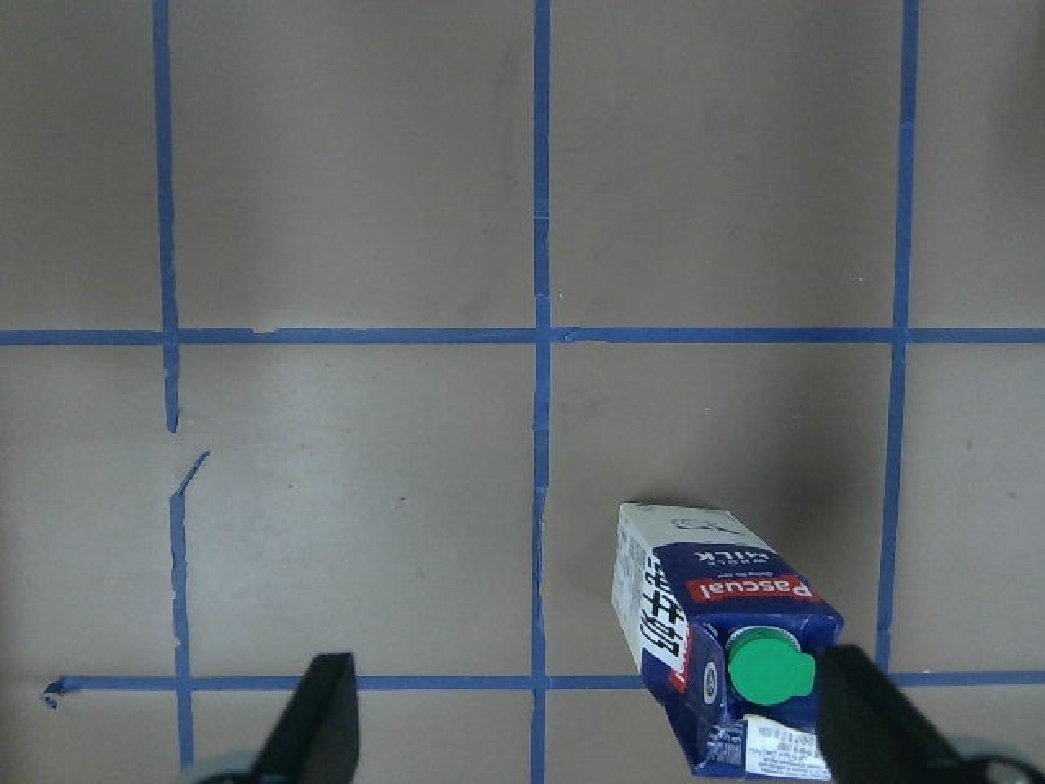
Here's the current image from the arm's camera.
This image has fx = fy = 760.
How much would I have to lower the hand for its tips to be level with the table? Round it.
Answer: The tips are 35 centimetres up.
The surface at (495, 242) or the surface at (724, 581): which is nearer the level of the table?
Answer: The surface at (495, 242) is lower.
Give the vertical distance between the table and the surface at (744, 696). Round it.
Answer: It's 19 centimetres up.
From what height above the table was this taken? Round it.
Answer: The camera is at 50 centimetres.
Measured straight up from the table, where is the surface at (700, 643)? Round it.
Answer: It's 18 centimetres up.
